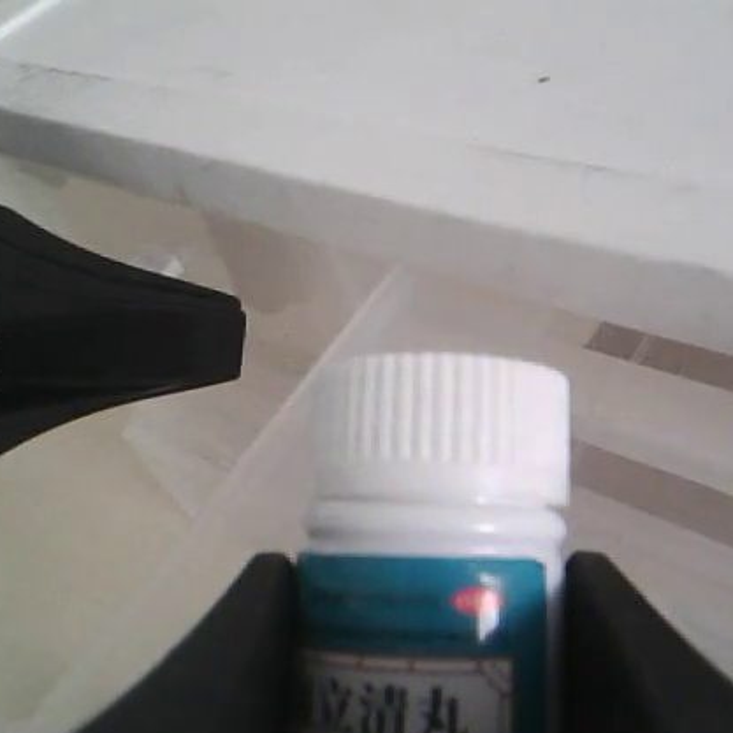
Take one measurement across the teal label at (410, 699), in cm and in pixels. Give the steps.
Real span ~ 2.9 cm
Endpoints: (296, 699), (545, 699)
Span in pixels = 545 - 296 = 249 px
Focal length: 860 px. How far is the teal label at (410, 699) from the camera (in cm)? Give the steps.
Depth = focal length * real span / span in pixels = 860 * 2.9 / 249 = 10.0 cm
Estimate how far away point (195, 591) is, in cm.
42.1
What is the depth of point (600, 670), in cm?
9.3
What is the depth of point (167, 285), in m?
0.242
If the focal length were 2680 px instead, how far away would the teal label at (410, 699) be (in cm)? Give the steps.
Depth = focal length * real span / span in pixels = 2680 * 2.9 / 249 = 31.2 cm
